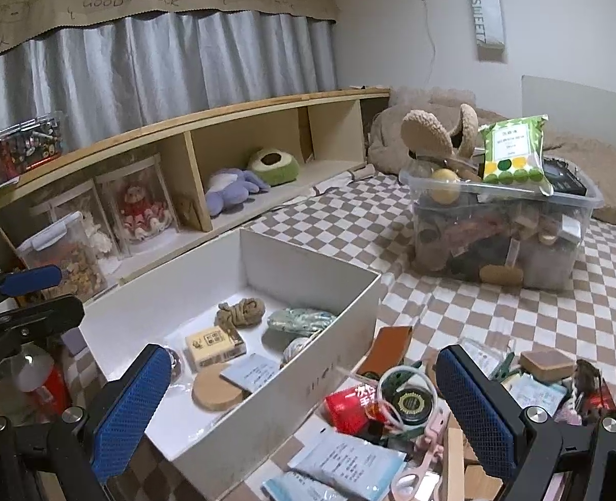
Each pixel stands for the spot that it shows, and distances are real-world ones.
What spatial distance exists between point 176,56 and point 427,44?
0.995 meters

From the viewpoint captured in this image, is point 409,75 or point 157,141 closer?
point 157,141

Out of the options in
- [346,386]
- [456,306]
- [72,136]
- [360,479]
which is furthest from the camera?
[72,136]

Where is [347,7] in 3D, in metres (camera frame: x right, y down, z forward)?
(0.192, -1.177, 1.183)

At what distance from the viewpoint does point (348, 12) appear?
3.919 ft

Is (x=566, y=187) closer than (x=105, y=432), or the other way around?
(x=105, y=432)

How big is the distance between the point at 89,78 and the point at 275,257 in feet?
2.529

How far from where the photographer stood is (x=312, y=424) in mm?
316

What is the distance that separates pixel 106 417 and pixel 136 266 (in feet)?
2.143

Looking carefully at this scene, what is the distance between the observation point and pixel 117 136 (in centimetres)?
50.5

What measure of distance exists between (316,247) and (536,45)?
1.149 meters

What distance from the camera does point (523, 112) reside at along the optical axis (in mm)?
930

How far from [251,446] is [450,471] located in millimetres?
185

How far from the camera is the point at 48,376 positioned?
400 mm

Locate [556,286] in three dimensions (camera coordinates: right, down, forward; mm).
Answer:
(470, 65, 453)

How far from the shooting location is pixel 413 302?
0.509 meters

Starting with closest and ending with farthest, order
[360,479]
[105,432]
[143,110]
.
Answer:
[105,432], [360,479], [143,110]

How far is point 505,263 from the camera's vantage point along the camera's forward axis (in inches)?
19.32

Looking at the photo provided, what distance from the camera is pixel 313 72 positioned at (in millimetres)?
1250

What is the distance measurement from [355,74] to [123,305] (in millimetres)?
1424

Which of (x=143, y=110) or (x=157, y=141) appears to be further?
(x=143, y=110)

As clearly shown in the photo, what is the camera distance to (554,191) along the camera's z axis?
1.231ft

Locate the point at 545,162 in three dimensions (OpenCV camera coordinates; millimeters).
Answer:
(435, -164, 440)
